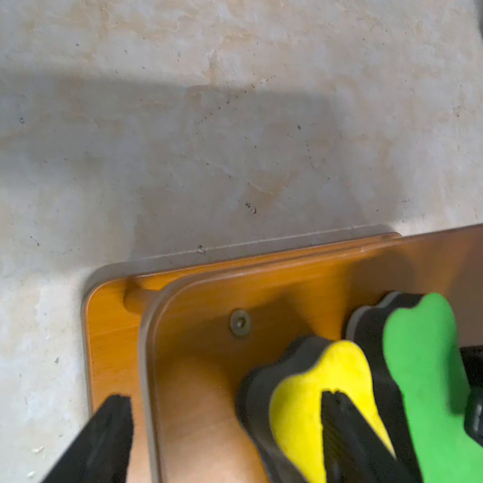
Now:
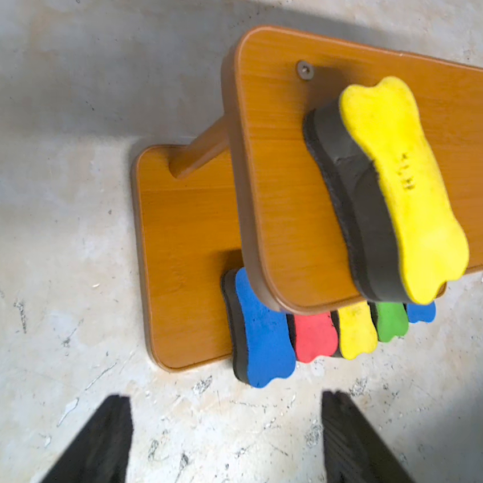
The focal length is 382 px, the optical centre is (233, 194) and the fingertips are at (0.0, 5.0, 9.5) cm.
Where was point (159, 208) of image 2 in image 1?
[110, 352]
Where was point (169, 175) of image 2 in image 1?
[124, 311]
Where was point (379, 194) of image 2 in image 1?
out of view
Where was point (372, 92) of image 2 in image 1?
[311, 377]
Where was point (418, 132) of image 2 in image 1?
[370, 412]
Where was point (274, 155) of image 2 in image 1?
[195, 453]
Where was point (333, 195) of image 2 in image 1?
[269, 480]
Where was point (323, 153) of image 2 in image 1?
[256, 439]
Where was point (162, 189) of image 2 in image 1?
[115, 330]
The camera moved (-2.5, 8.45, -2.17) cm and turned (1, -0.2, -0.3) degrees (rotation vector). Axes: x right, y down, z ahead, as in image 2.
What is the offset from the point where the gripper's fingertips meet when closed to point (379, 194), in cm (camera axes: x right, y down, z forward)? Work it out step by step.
Same point in image 1: out of view, so can't triangulate
Depth ≈ 12.4 cm
Right of the camera = (x - centre x) * depth / focal length = (379 - 233) * 12.4 / 382 = 4.7 cm
Down from the camera = (y - centre y) * depth / focal length = (194 - 194) * 12.4 / 382 = 0.0 cm
Offset = (right, down, depth) - fingertips = (4.7, 0.0, 12.4) - (0.0, 5.0, 9.5) = (4.7, -5.0, 2.9) cm
If I closed now, would that point be between the fingertips? no
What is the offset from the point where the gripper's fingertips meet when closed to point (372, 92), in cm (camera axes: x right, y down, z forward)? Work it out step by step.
Same point in image 1: (311, 377)
Lens distortion: small
Corrected for the turn = (311, 377) rotated by (-1, 0.2, 0.3) degrees = (312, 386)
Disparity in y = 386 - 92 = 294 px
Pixels from centre = 386 - 194 = 192 px
Depth = (focal length * move down - pixels from centre * move ahead) / disparity = (382 * 8.45 - 192 * (-2.17)) / 294 = (3227.9 - (-416.64)) / 294 = 3644.54 / 294 = 12.4 cm
Right of the camera ≈ 4.5 cm
Down from the camera ≈ -3.1 cm
Offset = (right, down, depth) - fingertips = (4.5, -3.1, 12.4) - (0.0, 5.0, 9.5) = (4.5, -8.1, 2.9) cm
If I closed now, would that point be between the fingertips? no
